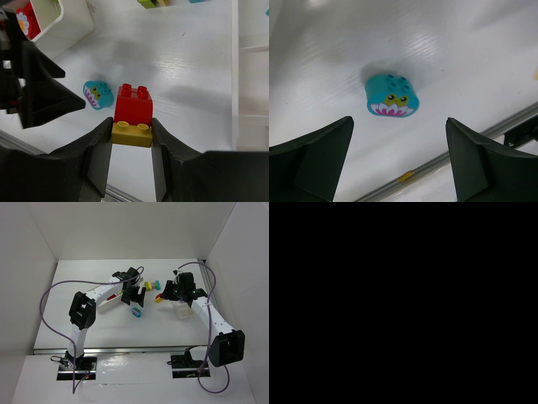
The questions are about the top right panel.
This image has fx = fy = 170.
Going 7.1 cm along the direction the fingers point: short of the cyan brick near <391, 96> still? Yes or no?
no

